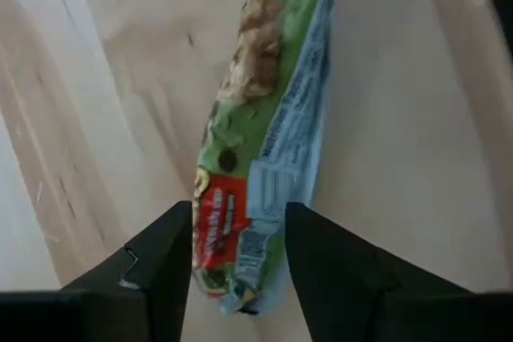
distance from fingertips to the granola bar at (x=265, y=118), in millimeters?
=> 32
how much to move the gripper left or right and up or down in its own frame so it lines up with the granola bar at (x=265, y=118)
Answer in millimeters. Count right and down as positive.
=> (9, -27)
